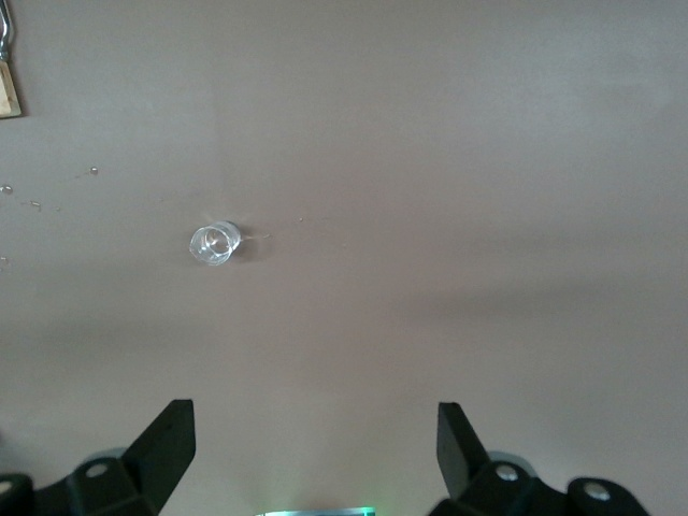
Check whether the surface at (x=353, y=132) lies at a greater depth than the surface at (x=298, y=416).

Nope

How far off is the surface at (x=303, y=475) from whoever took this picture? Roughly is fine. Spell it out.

Six hundred fifty-eight millimetres

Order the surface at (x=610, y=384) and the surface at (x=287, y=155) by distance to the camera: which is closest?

The surface at (x=287, y=155)

